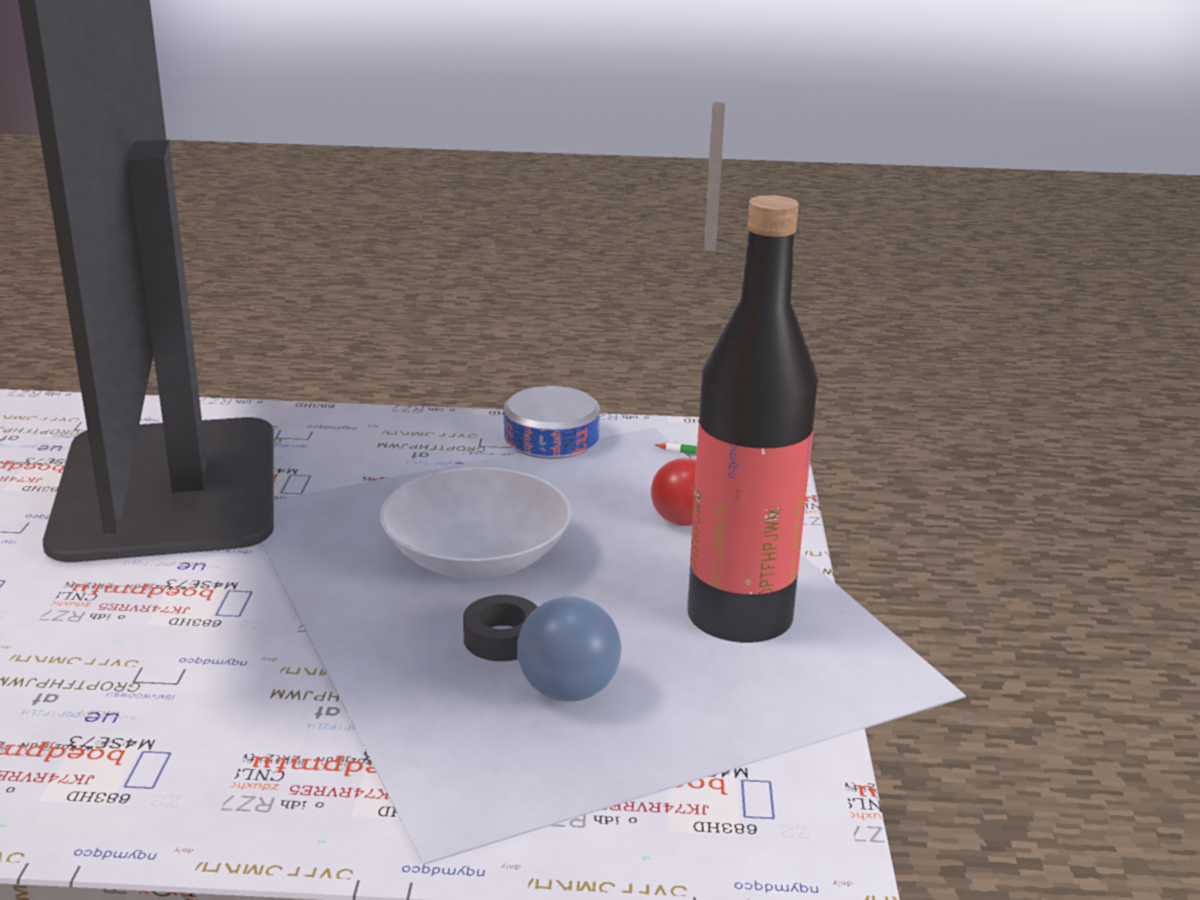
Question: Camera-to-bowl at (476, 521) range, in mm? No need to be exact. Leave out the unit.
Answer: 1076

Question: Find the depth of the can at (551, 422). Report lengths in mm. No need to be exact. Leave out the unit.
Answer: 1173

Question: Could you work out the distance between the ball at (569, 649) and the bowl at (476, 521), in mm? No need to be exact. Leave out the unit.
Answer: 254

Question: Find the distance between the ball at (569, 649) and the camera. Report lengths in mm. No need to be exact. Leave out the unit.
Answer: 844

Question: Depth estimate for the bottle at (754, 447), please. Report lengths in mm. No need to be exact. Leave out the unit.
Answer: 879

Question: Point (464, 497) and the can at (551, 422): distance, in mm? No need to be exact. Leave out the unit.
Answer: 127

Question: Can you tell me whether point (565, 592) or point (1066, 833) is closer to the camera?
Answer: point (565, 592)

